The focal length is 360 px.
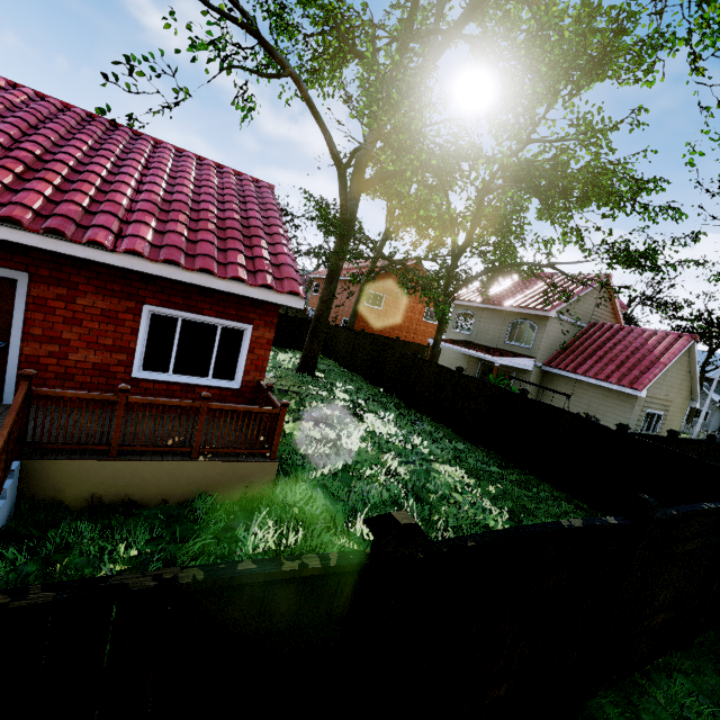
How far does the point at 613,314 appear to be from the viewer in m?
23.6

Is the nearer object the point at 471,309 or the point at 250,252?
the point at 250,252

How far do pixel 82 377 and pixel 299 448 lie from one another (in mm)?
4733

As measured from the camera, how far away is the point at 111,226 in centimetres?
604

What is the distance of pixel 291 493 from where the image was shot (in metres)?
6.66

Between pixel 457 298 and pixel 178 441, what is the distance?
24121 millimetres

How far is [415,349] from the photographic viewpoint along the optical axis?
3067 cm

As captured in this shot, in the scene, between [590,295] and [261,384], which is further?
[590,295]

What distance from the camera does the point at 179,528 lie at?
533 centimetres

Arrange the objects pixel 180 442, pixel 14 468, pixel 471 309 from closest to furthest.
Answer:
pixel 14 468, pixel 180 442, pixel 471 309

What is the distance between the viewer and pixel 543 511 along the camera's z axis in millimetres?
8672

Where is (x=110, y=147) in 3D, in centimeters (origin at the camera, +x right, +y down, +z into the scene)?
(-562, -478, 812)

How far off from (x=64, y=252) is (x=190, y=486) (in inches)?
162

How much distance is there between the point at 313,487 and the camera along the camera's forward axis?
7395 mm

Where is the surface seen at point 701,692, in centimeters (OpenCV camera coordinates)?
(455, 443, 479)

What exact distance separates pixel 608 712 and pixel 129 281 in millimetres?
9216

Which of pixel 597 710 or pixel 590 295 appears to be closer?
pixel 597 710

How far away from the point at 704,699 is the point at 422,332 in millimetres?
33096

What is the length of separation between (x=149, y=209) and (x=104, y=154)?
2.23 meters

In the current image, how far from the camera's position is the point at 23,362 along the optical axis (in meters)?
6.08

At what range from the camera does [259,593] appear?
1776 mm

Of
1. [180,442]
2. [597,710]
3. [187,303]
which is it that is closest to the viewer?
[597,710]

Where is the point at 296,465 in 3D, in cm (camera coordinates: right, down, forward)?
(-145, 240, 820)
